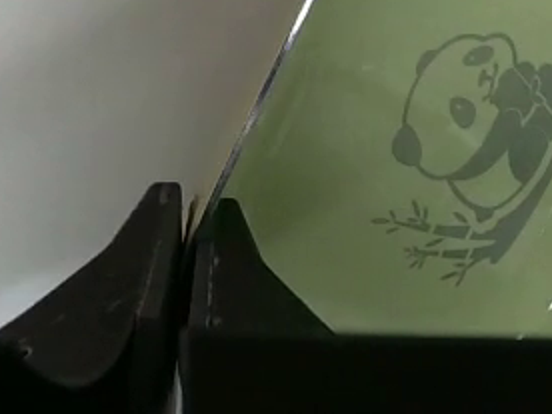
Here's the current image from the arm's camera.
Give the 3D distance separating point [61, 21] and point [127, 117]. Answer: 2.4 centimeters
Along the viewing direction, how far away is point [61, 21]? Answer: 14.8 centimeters
What's the distance from my viewpoint to point [127, 117]? Answer: 15.9 centimeters
